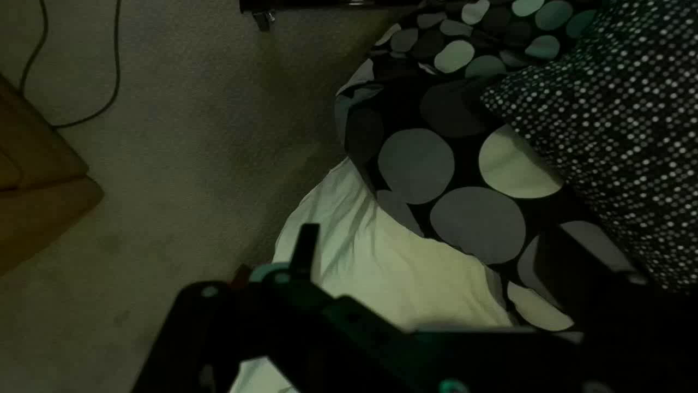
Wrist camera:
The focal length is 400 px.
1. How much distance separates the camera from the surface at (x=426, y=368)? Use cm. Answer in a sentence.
The surface at (x=426, y=368) sits 7.5cm from the camera.
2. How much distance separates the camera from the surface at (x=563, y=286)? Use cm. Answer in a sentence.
The surface at (x=563, y=286) sits 14.1cm from the camera.
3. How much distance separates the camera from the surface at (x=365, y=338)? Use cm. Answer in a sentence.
The surface at (x=365, y=338) sits 8.6cm from the camera.
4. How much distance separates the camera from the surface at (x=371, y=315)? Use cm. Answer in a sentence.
The surface at (x=371, y=315) sits 9.3cm from the camera.
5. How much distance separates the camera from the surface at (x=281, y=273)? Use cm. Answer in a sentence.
The surface at (x=281, y=273) sits 11.8cm from the camera.
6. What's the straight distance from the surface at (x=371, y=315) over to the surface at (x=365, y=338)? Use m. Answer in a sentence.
As the crow flies, the surface at (x=371, y=315) to the surface at (x=365, y=338) is 0.008m.
